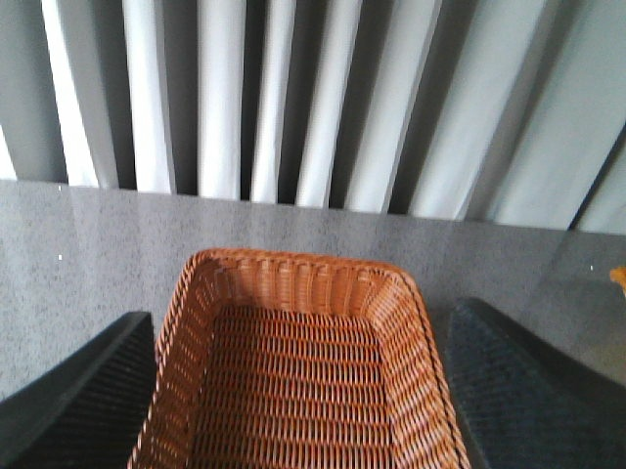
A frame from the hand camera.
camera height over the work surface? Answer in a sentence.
The camera is at 39.4 centimetres.
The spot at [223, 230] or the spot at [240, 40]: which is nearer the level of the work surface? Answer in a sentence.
The spot at [223, 230] is lower.
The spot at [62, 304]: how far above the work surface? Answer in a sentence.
It's 0.0 centimetres up.
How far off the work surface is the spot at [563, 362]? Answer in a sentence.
It's 33.7 centimetres up.
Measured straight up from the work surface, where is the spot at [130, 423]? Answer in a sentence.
Its height is 31.0 centimetres.
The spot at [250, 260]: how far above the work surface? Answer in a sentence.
It's 6.4 centimetres up.
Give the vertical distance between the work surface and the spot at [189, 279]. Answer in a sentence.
Its height is 6.8 centimetres.
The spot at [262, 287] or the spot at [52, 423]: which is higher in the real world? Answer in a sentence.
It's the spot at [52, 423].
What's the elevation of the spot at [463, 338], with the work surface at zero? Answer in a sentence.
Its height is 32.3 centimetres.
